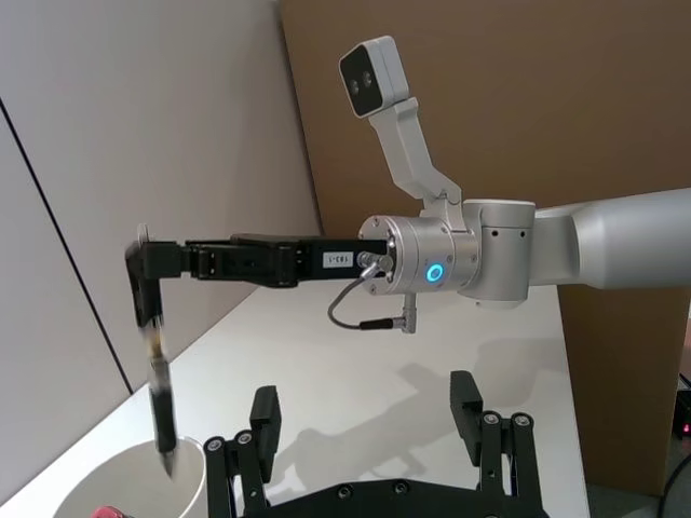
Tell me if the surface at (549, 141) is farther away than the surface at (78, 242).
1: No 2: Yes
2
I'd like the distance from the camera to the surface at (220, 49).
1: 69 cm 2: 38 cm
1
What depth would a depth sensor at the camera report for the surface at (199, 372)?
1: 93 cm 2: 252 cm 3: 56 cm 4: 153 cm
3
